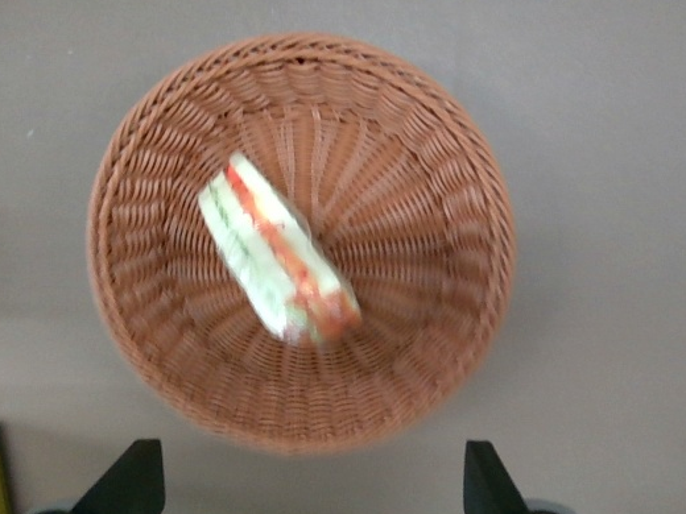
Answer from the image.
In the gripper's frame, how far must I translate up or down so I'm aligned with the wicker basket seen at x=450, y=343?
Down by 0.03 m.
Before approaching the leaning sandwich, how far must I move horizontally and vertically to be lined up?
Left by 0.03 m and up by 0.05 m.
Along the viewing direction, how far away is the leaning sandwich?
0.31 m.
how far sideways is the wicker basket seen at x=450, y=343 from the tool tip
Right by 0.08 m.
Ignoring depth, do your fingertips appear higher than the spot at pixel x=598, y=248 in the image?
No.
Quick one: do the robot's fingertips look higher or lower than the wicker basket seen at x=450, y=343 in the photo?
Lower.
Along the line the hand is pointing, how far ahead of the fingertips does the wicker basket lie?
0.21 m.
